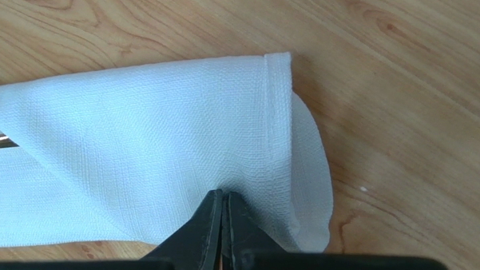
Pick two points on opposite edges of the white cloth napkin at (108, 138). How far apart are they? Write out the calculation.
Real size ≈ 8.5 cm
Endpoints: (108, 69), (109, 239)
Size in pixels = √((109 - 108)² + (239 - 69)²) = 170 px
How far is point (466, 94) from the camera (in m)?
0.13
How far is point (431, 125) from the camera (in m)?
0.13
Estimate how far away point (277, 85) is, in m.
0.13
